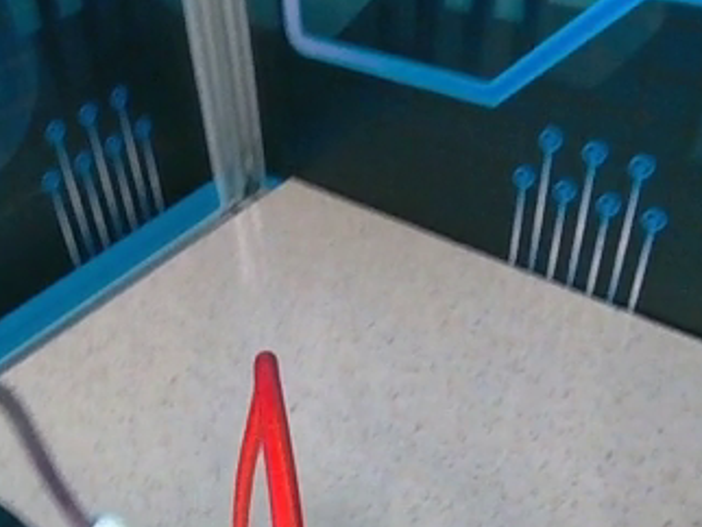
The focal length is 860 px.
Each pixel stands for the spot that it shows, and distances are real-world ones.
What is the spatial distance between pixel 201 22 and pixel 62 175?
196 millimetres

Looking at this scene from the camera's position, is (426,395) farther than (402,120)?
No

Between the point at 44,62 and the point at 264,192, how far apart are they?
0.878 ft

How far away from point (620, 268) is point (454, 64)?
210 millimetres

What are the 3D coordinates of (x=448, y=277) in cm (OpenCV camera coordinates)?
(8.4, 1.4, 75.6)

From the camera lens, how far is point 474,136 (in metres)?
0.733

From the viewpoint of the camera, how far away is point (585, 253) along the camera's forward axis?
2.347ft

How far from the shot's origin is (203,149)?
0.896m

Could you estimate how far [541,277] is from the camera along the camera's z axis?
0.751 m

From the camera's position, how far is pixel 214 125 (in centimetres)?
88.3

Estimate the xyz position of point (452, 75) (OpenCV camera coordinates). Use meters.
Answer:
(0.080, -0.149, 0.717)

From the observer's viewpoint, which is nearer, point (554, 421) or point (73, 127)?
point (554, 421)

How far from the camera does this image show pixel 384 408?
633mm

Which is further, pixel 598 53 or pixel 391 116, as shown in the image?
pixel 391 116

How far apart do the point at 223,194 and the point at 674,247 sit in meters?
0.466

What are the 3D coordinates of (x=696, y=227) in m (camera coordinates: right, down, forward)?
(0.251, -0.024, 0.645)

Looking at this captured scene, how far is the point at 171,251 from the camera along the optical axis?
828 millimetres

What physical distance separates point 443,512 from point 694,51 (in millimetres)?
343

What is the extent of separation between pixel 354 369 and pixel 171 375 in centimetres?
14.6

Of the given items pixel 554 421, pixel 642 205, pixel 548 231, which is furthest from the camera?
pixel 548 231

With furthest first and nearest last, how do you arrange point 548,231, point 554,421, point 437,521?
point 548,231 → point 554,421 → point 437,521

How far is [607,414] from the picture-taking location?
2.036 feet

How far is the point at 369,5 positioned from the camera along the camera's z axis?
73.7 centimetres
